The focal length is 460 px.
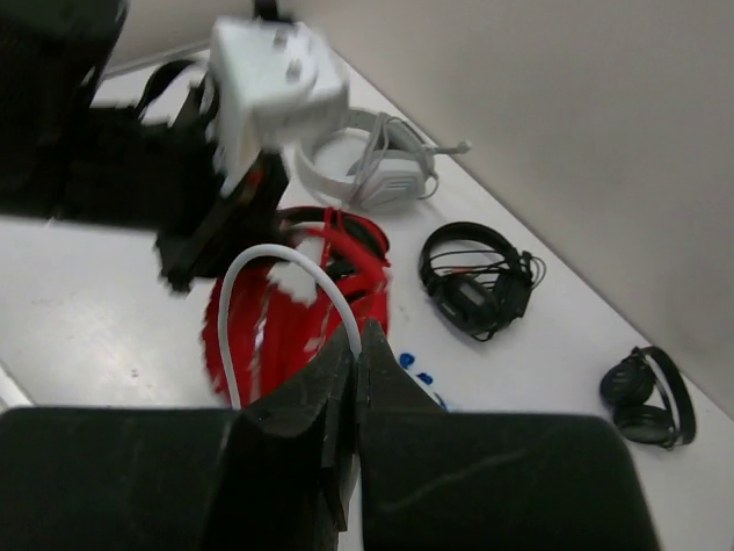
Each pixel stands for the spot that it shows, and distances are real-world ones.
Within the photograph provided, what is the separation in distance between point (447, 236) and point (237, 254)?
46.5 centimetres

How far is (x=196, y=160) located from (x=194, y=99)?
0.113 feet

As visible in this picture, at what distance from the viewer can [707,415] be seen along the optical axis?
72.1 cm

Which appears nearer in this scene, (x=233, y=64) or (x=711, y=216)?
(x=233, y=64)

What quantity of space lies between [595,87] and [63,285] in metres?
0.703

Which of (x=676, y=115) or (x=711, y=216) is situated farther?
(x=711, y=216)

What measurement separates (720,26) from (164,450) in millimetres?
661

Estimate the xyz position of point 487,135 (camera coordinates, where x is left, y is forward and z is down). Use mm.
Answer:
(-200, 747, -233)

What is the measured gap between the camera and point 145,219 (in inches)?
8.78

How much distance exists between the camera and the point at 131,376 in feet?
1.606

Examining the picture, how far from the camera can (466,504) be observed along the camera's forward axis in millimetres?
30

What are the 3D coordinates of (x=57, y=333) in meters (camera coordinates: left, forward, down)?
(0.329, 0.487, 0.062)

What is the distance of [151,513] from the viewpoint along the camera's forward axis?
0.030 meters

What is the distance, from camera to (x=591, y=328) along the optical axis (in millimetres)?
731

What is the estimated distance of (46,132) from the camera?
160 millimetres

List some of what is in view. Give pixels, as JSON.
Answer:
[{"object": "white cable", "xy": [306, 265]}]

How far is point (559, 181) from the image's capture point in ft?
2.321

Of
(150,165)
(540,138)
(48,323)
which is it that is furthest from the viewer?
(540,138)
